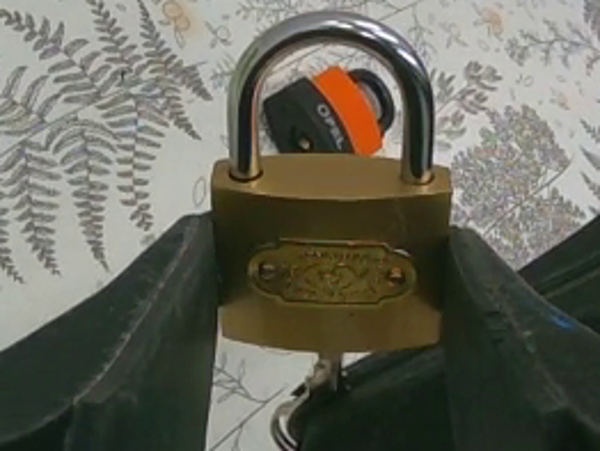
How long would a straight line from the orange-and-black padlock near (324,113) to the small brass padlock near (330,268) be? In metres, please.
0.233 meters
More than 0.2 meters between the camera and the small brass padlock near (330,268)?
Nope
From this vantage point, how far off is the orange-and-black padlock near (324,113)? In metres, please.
0.361 meters
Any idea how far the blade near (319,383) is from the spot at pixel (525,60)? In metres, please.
0.388 meters
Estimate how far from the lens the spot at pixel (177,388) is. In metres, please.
0.085 meters
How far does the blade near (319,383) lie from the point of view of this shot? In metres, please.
0.169 meters
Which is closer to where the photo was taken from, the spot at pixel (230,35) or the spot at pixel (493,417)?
The spot at pixel (493,417)
